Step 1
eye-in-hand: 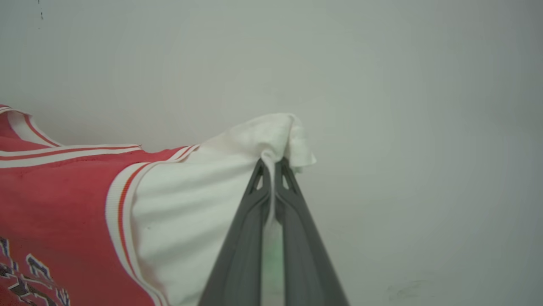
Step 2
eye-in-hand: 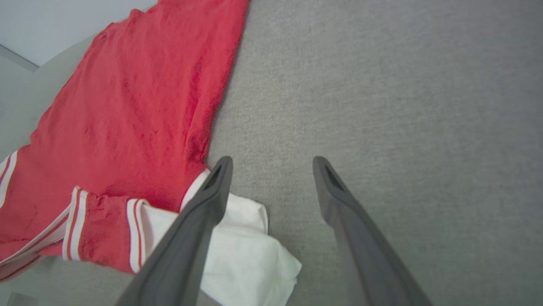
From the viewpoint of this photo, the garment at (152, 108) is 9.0 inches away.
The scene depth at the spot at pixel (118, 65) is 11.4 inches.
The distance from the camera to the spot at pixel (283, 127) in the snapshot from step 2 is 6.8 inches.
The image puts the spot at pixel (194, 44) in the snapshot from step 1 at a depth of 10.7 inches.
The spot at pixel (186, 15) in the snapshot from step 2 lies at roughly 11.5 inches from the camera.
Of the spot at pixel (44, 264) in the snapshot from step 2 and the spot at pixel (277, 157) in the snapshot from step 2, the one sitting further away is the spot at pixel (44, 264) in the snapshot from step 2.
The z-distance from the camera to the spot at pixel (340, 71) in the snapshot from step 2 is 6.8 inches.
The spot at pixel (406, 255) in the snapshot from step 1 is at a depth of 15.0 inches.
